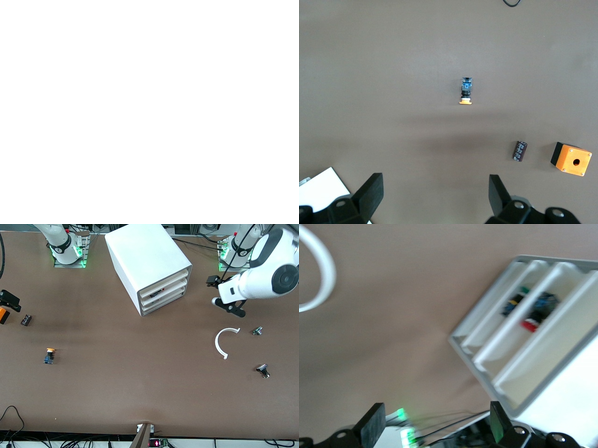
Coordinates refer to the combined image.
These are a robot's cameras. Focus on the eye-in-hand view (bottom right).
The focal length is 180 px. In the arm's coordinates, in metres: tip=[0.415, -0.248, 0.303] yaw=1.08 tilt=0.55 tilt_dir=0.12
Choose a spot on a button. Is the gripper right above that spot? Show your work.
Button: pixel (531, 321)
Where the gripper would land: (399, 301)
Offset right in the image ≈ 0.234 m
Offset up in the image ≈ -0.020 m
Image right, in the arm's axes = (cos(yaw), sin(yaw)) = (cos(1.08), sin(1.08)) = (0.471, 0.882)
Image up, in the arm's axes = (-sin(yaw), cos(yaw)) = (-0.882, 0.471)
Move = offset right × image right + offset up × image up = 0.234 × (0.471, 0.882) + (-0.020) × (-0.882, 0.471) = (0.128, 0.197) m
Goal = tip + move = (0.415, -0.248) + (0.128, 0.197) = (0.543, -0.051) m
Length of the move = √(0.128² + 0.197²) = 0.235 m
Lined up (within 0.02 m)? 0.235 ≥ 0.02, so no
